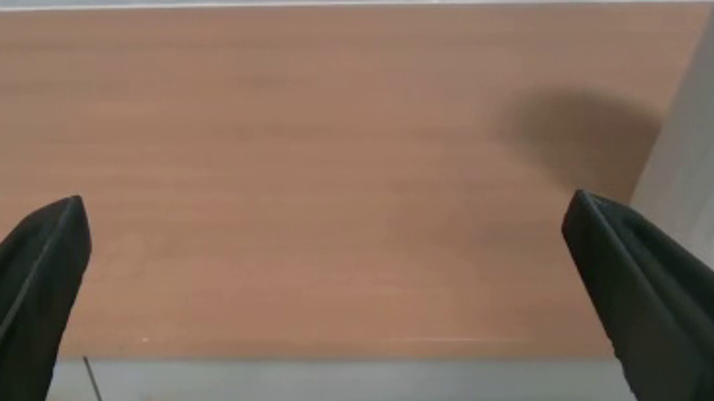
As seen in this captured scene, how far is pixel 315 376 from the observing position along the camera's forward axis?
419 mm

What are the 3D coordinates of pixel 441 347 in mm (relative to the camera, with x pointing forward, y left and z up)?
(409, -53, -94)

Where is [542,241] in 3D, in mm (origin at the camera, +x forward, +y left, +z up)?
(496, -139, -32)

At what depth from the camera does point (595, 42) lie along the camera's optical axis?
82.2cm

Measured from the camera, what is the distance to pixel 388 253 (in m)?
0.48

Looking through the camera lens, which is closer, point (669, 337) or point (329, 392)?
point (669, 337)

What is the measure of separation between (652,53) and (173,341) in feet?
2.20

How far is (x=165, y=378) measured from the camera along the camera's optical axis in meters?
0.41

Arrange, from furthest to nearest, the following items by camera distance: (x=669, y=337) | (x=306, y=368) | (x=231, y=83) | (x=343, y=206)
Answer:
(x=231, y=83), (x=343, y=206), (x=306, y=368), (x=669, y=337)

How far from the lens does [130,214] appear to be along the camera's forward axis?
49.6 centimetres

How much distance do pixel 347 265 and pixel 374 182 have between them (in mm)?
108

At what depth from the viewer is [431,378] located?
17.05 inches

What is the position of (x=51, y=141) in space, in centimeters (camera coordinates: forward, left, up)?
(58.0, 29.2, 5.7)

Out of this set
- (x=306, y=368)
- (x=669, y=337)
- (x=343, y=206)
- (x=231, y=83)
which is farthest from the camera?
(x=231, y=83)

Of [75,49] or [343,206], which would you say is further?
[75,49]

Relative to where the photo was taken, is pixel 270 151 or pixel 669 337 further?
pixel 270 151

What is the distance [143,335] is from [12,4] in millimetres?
668

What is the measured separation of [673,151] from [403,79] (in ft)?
1.04

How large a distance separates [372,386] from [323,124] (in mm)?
281

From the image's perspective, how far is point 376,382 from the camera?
1.413ft

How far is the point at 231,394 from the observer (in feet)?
1.39

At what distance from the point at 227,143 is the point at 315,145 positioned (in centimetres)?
8.3

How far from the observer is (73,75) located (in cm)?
69.5
